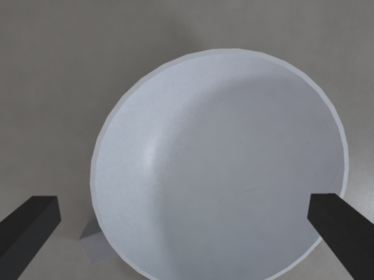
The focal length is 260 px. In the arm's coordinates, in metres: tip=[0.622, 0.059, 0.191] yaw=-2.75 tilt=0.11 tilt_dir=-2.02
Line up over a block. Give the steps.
Block: at (96, 243)
Where the gripper would land: (172, 131)
Gap right in the picture ≈ -0.062 m
Gap up in the picture ≈ -0.086 m
Picture right, in the arm's axes = (cos(yaw), sin(yaw)) = (cos(-2.75), sin(-2.75)) = (-0.924, -0.382)
Picture up, in the arm's axes = (-sin(yaw), cos(yaw)) = (0.382, -0.924)
Move = gap right × picture right + gap up × picture up = -0.062 × (-0.924, -0.382) + (-0.086) × (0.382, -0.924) = (0.024, 0.103) m
Target = tip + move = (0.622, 0.059) + (0.024, 0.103) = (0.646, 0.162) m
Distance to move = √(0.024² + 0.103²) = 0.106 m
Lined up before moving (within 0.02 m)? 0.106 ≥ 0.02, so no
